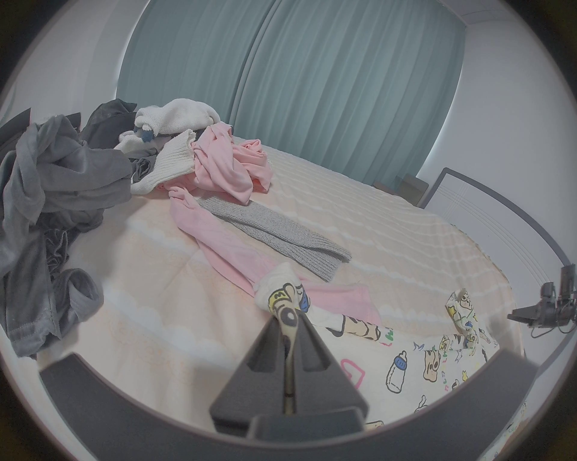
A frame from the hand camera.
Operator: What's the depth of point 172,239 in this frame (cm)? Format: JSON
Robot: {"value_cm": 14.5}
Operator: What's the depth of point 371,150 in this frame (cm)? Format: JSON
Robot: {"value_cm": 112.8}
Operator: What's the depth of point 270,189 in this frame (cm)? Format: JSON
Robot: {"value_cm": 33.7}
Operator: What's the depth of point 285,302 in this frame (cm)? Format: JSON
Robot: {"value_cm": 7.2}
